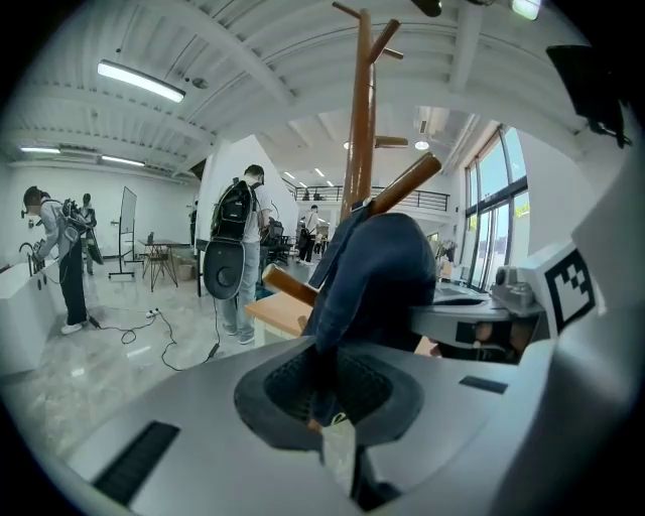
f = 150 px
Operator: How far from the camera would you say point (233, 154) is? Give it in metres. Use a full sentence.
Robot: Seen from the camera, point (233, 154) lies at a depth of 2.42 metres.
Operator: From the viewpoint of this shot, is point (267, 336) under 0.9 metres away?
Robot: Yes
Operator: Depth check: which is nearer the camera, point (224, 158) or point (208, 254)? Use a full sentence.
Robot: Looking at point (224, 158) and point (208, 254), the camera sits closer to point (208, 254).
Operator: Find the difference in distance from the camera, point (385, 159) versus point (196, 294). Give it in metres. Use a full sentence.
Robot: The extra depth of point (385, 159) over point (196, 294) is 3.23 metres.
